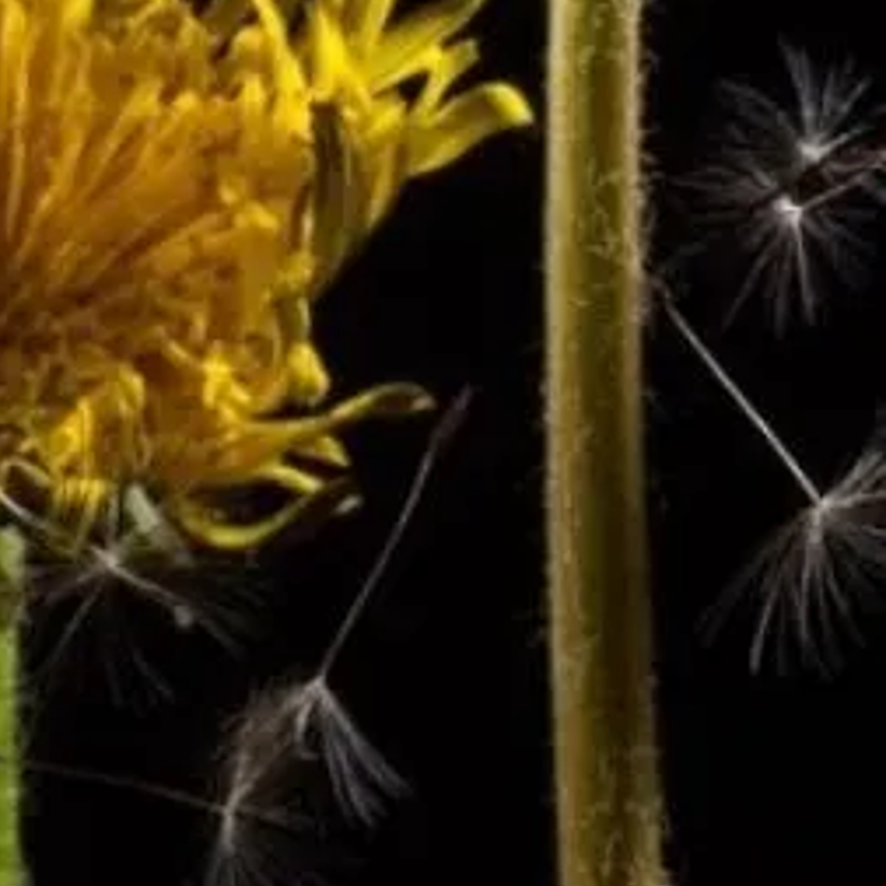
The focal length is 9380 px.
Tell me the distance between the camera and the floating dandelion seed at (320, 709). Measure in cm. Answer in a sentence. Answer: The camera is 34.5 centimeters from the floating dandelion seed at (320, 709).
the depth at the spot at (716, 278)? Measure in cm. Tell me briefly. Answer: Around 35.7 centimeters.
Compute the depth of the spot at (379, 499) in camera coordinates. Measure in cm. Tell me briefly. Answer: Depth: 36.3 centimeters.
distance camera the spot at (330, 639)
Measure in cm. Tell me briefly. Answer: Roughly 36.1 centimeters.
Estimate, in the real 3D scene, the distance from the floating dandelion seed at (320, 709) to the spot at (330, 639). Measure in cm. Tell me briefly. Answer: It comes to 1.7 centimeters.
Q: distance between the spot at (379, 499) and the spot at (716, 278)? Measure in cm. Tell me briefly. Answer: 1.6 centimeters or so.
